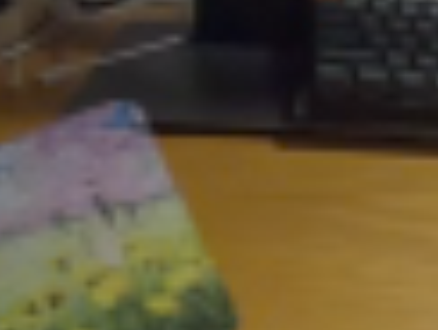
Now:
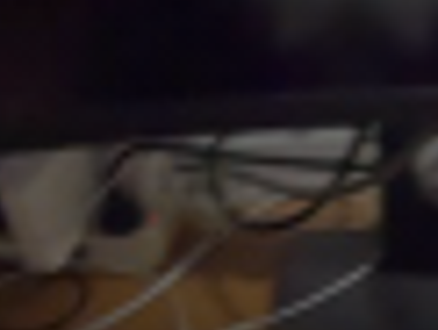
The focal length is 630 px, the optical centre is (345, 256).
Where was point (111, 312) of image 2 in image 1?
out of view
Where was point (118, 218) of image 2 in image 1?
out of view
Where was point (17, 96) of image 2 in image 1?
out of view
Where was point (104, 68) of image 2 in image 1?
out of view
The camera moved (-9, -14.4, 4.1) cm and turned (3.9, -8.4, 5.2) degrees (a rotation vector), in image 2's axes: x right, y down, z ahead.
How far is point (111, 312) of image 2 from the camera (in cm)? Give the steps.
Same point in image 1: out of view, so can't triangulate
Depth by eye ≈ 46.4 cm
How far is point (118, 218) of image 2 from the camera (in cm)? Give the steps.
Same point in image 1: out of view, so can't triangulate
Depth by eye ≈ 50.5 cm
